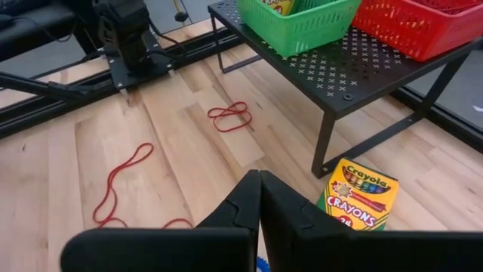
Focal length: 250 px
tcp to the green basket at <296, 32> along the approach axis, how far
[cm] 18.9 cm
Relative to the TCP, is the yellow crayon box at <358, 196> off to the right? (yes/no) Yes
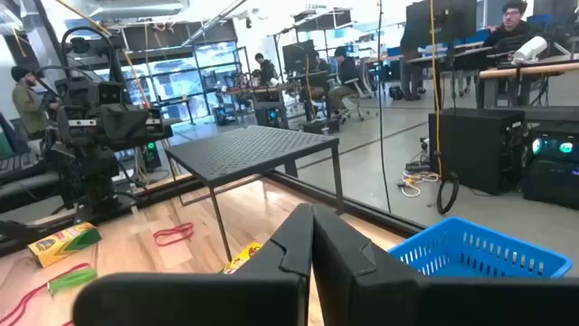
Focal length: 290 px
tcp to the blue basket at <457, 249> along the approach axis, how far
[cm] 18.9 cm
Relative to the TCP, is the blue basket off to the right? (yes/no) Yes
